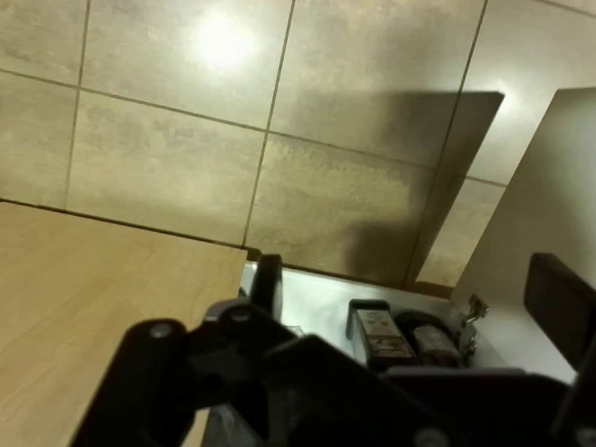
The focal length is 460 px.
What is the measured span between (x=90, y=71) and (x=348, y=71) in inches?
18.61

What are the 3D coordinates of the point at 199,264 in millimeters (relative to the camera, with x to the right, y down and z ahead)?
(-140, 59, 658)

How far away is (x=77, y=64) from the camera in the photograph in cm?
84.6

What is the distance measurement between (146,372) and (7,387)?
0.32 metres

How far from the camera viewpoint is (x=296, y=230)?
36.68 inches

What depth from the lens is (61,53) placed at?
33.11 inches

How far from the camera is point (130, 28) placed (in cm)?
83.4

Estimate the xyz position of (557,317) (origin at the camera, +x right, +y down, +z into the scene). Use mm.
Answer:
(80, 29, 136)

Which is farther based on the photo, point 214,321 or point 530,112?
point 530,112

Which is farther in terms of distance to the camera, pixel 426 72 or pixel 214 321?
pixel 426 72

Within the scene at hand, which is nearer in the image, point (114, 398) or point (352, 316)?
point (114, 398)

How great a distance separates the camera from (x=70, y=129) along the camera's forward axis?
2.862 ft

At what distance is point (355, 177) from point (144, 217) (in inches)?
16.79

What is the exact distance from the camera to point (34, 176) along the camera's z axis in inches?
35.04

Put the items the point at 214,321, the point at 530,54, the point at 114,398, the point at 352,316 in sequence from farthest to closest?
1. the point at 530,54
2. the point at 352,316
3. the point at 214,321
4. the point at 114,398

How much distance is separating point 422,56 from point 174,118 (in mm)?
486

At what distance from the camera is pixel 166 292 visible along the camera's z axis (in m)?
0.55

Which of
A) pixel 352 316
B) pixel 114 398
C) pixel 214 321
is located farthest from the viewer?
pixel 352 316

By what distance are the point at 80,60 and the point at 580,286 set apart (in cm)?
91.4

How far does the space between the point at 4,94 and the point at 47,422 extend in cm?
74.3

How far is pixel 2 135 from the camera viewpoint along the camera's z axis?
0.87 metres

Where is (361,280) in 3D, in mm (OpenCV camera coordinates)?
(136, 122, 962)

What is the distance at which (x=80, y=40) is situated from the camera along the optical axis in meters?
0.84
